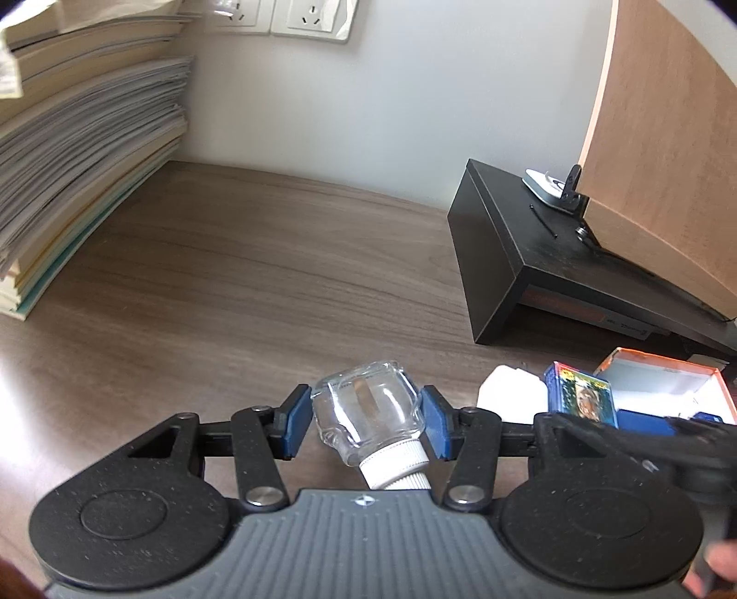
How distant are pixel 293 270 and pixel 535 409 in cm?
19.7

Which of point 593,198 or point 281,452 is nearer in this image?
point 281,452

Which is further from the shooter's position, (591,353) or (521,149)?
(521,149)

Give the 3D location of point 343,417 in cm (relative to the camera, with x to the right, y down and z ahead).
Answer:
(-0.9, 3.8, 12.5)

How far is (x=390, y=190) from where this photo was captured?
0.389m

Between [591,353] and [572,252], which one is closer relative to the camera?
[572,252]

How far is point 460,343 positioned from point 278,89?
0.322 m

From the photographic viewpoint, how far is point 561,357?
0.261m

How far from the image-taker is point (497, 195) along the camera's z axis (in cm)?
26.8

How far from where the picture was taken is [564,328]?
290mm

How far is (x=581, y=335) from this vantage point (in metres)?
0.290

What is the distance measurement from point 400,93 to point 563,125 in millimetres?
192

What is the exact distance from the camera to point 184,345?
0.628 ft

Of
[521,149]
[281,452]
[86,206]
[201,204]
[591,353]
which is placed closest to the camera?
[281,452]

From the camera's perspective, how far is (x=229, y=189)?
326 mm

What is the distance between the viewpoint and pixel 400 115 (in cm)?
32.8

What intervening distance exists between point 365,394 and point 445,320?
0.470 feet

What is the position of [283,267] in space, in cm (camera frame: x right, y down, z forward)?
(-6.5, -3.7, 26.0)

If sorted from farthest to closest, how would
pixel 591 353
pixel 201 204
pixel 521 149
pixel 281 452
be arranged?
pixel 521 149 > pixel 201 204 > pixel 591 353 > pixel 281 452

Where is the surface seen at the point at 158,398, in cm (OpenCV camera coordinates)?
(-11.7, 4.6, 16.3)

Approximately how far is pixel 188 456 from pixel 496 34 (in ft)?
1.359

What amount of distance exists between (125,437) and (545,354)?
302mm

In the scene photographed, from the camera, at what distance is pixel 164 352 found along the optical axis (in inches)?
7.25
